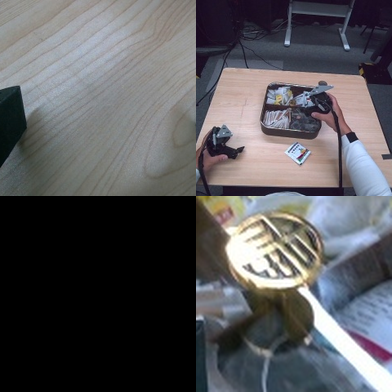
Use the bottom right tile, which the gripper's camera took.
[request] How far away from the viewer does pixel 226,365 sit in cm?
[reply] 15.5
[request] How far away from the viewer does pixel 350,358 sit in cm?
[reply] 15.7
[request] How far away from the viewer does pixel 338,253 sit in cm?
[reply] 19.0
[request] How far away from the viewer does the gold knob at 276,251 sit in cm?
[reply] 14.4
[request] How far away from the viewer does pixel 377,342 sit in cm?
[reply] 17.2
[request] How far away from the viewer does pixel 363,387 sit in cm?
[reply] 14.8
